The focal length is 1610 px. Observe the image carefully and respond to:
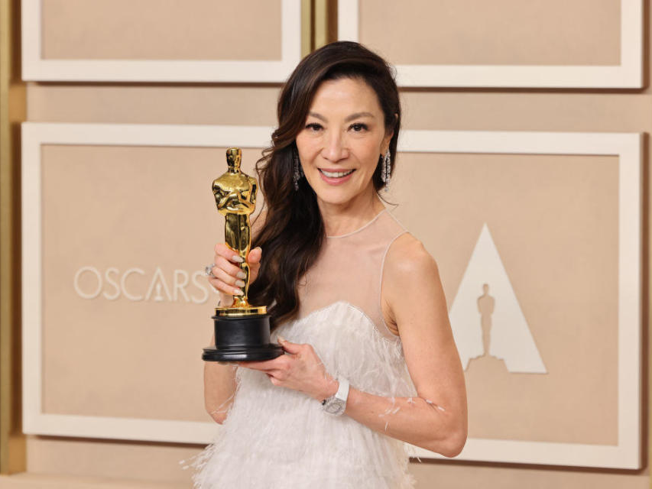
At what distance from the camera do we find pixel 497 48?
18.0 feet

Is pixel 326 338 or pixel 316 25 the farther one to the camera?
pixel 316 25

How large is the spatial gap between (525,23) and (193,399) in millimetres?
1808

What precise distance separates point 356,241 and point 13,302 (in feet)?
10.4

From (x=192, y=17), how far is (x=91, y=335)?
4.08 ft

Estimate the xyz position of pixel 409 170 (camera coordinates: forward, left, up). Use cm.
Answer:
(558, -29, 26)

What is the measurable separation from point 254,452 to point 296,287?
34 cm

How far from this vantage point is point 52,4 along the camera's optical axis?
5987 mm

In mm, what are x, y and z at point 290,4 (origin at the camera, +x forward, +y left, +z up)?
(5632, 123, 837)

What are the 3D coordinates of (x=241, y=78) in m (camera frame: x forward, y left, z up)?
(5.75, 0.30, 0.59)

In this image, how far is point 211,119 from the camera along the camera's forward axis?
5.90 metres

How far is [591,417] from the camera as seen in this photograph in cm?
544

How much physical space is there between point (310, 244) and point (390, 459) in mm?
454

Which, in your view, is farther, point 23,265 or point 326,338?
point 23,265

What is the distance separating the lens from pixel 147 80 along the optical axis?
588cm

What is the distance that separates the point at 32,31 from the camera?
5.98 meters

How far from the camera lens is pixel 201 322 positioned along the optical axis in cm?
588

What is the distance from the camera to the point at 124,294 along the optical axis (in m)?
5.98

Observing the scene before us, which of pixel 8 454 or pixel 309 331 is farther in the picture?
pixel 8 454

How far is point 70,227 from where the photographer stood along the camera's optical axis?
6.04 meters

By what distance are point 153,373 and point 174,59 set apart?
1153mm
